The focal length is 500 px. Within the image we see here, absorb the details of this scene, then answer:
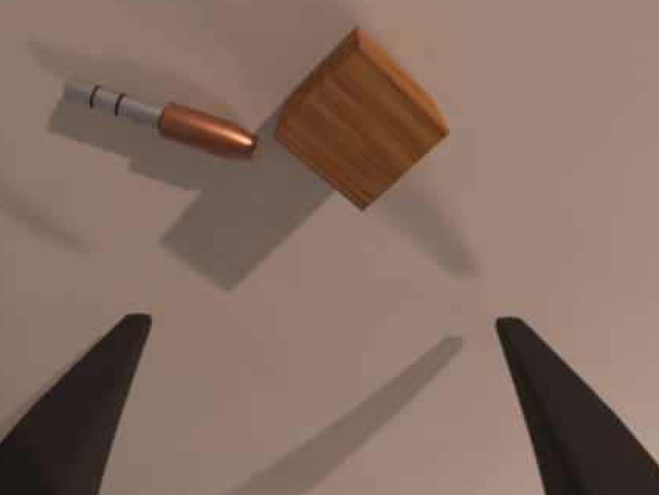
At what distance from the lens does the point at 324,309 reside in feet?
0.53

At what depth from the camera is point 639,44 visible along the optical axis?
109 millimetres

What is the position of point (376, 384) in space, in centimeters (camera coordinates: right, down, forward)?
(1.7, 5.1, 18.0)

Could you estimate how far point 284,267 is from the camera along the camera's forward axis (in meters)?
0.15

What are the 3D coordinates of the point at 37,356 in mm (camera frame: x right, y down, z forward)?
(-122, 48, 183)

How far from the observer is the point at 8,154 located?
132 millimetres

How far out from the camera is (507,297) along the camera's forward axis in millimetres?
156

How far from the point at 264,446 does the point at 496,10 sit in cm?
18.8

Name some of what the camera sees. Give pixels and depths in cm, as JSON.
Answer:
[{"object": "plug", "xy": [168, 120], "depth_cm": 11.6}, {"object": "cube", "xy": [360, 120], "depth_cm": 9.8}]

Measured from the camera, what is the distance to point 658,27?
10.5 cm

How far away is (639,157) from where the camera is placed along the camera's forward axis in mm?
127

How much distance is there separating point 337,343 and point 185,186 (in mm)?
73

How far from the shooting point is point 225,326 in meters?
0.17
